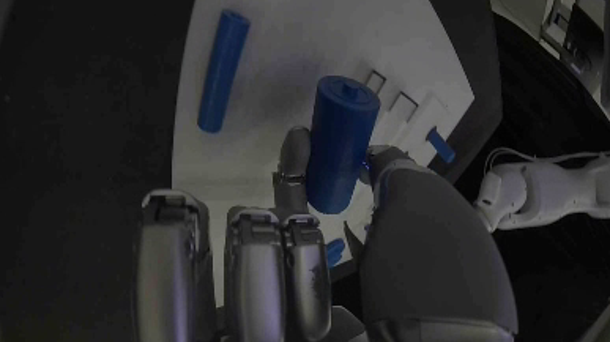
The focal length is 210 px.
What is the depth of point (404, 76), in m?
0.18
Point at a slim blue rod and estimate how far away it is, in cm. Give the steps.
Location: (219, 70)
Edges: (205, 132), (236, 13)
Span in the image = √((236 − 205)² + (132 − 13)²) = 123 px
Physical span ≈ 5.0 cm
Distance from the camera = focal length × physical span ÷ span in the image = 210 × 5.0 ÷ 123 = 8.5 cm
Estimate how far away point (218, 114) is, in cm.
9.6
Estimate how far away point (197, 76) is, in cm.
9.2
